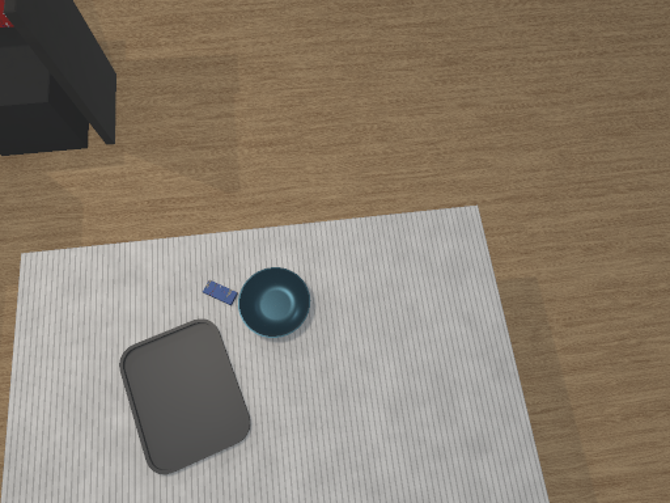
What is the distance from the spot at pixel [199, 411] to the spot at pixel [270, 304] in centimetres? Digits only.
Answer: 26.4
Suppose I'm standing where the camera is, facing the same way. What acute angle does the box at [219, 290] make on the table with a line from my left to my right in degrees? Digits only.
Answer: 24
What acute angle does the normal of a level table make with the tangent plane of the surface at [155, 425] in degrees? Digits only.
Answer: 90
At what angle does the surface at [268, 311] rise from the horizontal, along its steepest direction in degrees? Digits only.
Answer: 0
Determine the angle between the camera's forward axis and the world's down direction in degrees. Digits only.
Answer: 19
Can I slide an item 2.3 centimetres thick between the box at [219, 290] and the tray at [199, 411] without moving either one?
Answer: Yes
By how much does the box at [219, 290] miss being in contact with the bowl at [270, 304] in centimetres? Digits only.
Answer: 2.0
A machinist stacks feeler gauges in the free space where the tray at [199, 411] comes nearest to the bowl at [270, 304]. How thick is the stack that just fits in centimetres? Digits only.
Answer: 5.9
